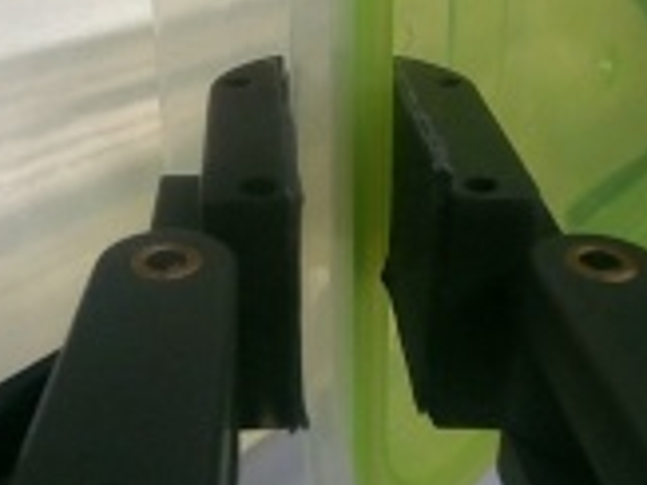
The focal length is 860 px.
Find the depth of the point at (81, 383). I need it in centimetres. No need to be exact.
6 cm

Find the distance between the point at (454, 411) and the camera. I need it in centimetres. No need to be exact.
10 cm

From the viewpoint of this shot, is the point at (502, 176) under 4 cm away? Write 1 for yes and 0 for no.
0

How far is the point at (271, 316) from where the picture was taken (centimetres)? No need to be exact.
9 cm

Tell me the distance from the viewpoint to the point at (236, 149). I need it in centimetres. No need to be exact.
9 cm

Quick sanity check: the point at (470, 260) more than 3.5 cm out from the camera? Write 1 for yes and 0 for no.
1

